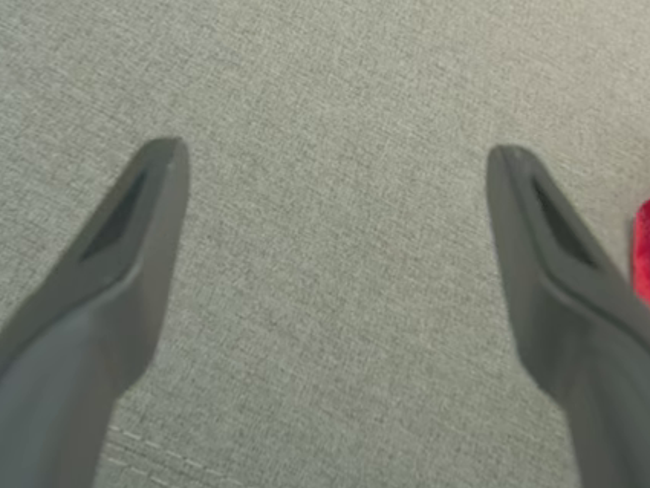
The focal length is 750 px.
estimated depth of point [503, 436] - 26 cm
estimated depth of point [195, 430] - 23 cm
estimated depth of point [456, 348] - 26 cm
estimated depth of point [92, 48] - 25 cm
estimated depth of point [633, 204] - 32 cm
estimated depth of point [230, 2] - 29 cm
